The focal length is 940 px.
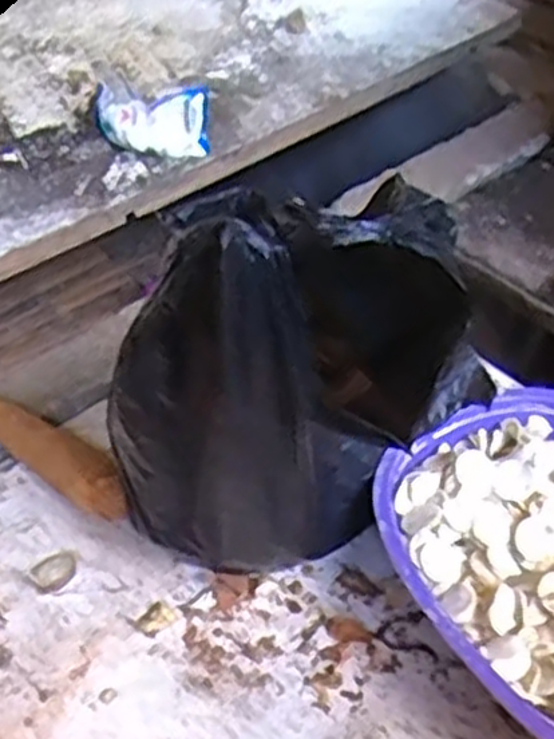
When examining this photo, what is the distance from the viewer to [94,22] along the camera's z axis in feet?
4.179

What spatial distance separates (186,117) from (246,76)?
18.5cm

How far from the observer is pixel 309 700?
582mm

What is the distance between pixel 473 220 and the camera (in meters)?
0.939

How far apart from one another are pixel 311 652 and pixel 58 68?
84.7 centimetres

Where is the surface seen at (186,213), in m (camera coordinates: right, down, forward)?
(-0.050, -0.087, 0.535)

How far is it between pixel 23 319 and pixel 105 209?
0.835 metres

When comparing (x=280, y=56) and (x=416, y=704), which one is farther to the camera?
(x=280, y=56)

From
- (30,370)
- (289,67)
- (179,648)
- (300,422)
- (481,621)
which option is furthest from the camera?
(289,67)

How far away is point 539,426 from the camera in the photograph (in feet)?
2.191

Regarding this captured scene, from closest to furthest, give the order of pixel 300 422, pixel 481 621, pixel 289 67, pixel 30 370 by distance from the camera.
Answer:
1. pixel 300 422
2. pixel 481 621
3. pixel 30 370
4. pixel 289 67

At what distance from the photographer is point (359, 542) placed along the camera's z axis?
0.661 m

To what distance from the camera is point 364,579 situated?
645mm

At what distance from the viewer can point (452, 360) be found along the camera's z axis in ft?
1.697

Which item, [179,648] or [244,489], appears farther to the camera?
[179,648]

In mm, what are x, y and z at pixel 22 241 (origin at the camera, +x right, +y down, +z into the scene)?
(-243, -121, 916)

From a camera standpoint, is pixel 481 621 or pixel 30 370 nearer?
pixel 481 621

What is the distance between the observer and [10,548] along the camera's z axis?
0.691m

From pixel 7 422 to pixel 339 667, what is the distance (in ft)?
1.056

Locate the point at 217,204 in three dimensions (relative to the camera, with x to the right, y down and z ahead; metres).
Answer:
(-0.034, -0.094, 0.547)

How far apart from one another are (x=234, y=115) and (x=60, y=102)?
0.209 meters

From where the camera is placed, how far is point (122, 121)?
3.274 feet

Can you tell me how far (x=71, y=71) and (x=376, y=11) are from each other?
402mm
